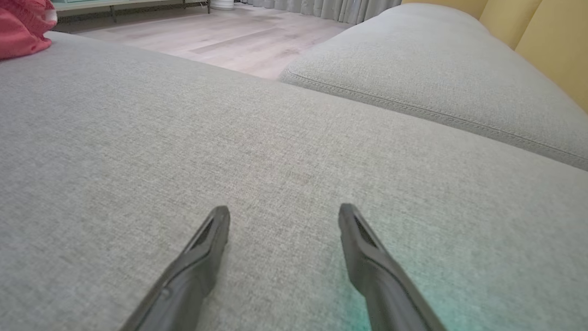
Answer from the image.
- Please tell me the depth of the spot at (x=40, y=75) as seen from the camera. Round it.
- 0.21 m
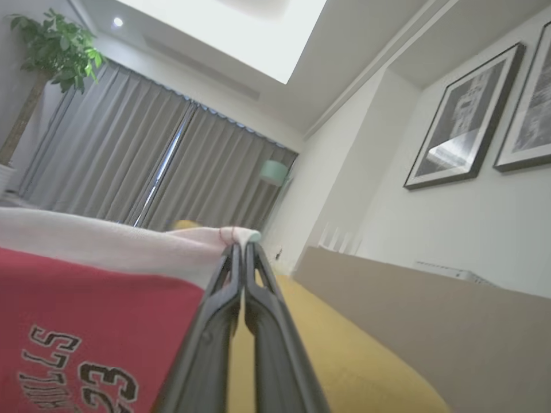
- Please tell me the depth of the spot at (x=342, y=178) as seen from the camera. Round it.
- 1.87 m
